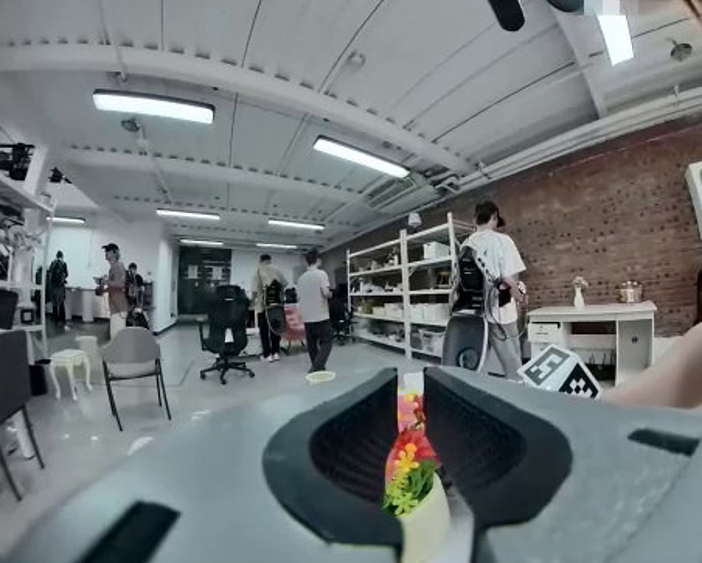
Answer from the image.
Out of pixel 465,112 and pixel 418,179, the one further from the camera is pixel 418,179.
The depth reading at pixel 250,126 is 2.44m.
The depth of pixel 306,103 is 1.86m.
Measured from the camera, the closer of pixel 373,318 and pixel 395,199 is pixel 395,199.
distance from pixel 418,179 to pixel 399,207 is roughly 1.03m
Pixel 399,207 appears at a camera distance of 4.33m.
